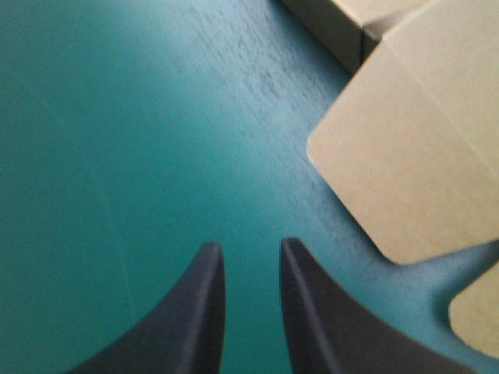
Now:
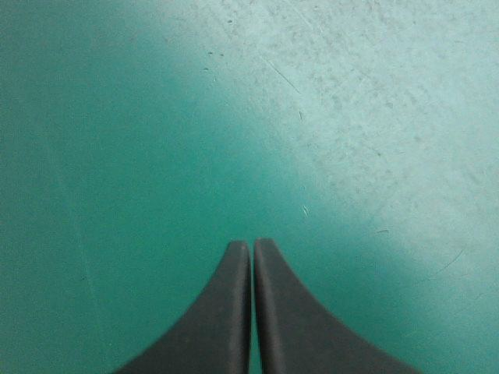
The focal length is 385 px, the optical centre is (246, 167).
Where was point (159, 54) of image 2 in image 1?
[201, 129]
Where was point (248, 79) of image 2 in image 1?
[272, 155]
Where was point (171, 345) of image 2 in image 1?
on the gripper
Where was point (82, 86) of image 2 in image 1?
[136, 150]
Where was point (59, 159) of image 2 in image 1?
[113, 207]
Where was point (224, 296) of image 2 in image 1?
on the gripper
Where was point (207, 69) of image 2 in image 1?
[239, 144]
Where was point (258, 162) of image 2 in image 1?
[278, 221]
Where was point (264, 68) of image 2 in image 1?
[285, 148]
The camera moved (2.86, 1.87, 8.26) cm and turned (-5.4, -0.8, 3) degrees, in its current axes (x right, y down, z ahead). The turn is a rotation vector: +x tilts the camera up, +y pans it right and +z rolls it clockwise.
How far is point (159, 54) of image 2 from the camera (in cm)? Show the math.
Match in image 1: (201, 129)
Lens distortion: small
Corrected for the turn = (201, 129) rotated by (5.4, 0.8, -3) degrees = (203, 94)
Shift in x = 203 - 159 = 44 px
Pixels from centre = 203 - 246 = -43 px
Depth = (focal length * move right - pixels from centre * move ahead) / shift = (385 * 2.86 - (-43) * 8.26) / 44 = (1101.1 - (-355.18)) / 44 = 1456.28 / 44 = 33.1 cm
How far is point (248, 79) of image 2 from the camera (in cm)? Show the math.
Match in image 1: (272, 155)
Lens distortion: small
Corrected for the turn = (272, 155) rotated by (5.4, 0.8, -3) degrees = (276, 117)
Shift in y = 117 - 79 = 38 px
Pixels from centre = 117 - 167 = -50 px
Depth = (focal length * move down - pixels from centre * move ahead) / shift = (385 * 1.87 - (-50) * 8.26) / 38 = (719.95 - (-413)) / 38 = 1132.95 / 38 = 29.8 cm
